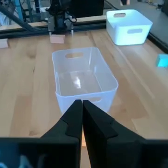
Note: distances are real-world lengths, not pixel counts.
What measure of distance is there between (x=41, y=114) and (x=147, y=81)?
12.73 inches

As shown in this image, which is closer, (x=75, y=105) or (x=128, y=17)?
(x=75, y=105)

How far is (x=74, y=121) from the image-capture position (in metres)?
0.073

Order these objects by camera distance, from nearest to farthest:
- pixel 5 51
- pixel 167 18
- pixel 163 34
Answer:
1. pixel 5 51
2. pixel 163 34
3. pixel 167 18

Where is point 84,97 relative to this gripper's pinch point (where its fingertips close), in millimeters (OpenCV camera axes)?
(2, 11, 212)

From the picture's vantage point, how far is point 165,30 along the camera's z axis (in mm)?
2856

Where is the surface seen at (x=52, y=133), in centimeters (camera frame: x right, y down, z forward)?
(-1.3, 2.0, 6.1)

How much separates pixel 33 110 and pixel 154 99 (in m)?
0.321

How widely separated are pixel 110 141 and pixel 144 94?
0.407 m

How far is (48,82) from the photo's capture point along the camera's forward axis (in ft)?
1.508

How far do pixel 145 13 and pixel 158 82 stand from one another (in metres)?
3.628

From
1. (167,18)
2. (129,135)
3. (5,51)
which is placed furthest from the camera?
(167,18)

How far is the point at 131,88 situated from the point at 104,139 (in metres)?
0.407

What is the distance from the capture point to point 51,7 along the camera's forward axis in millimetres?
673

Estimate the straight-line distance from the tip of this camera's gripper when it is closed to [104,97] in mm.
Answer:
230

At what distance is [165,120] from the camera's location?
14.65 inches

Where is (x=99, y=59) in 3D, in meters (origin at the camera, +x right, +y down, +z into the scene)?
(0.043, -0.070, 0.441)

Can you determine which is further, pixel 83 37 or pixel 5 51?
pixel 83 37

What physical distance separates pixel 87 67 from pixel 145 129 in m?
0.253

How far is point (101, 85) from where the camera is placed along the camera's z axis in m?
0.453

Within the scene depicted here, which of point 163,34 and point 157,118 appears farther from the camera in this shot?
point 163,34

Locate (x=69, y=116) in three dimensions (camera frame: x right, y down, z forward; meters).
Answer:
(-0.008, 0.017, 0.078)

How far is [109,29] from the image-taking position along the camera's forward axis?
691 mm

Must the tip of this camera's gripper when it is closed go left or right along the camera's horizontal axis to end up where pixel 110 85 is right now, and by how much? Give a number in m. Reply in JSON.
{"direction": "right", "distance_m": 0.066}

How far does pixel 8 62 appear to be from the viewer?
53.8 cm

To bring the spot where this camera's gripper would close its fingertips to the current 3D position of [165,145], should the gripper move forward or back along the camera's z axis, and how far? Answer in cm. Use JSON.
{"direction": "back", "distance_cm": 7.3}

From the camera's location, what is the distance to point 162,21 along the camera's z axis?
317.2 centimetres
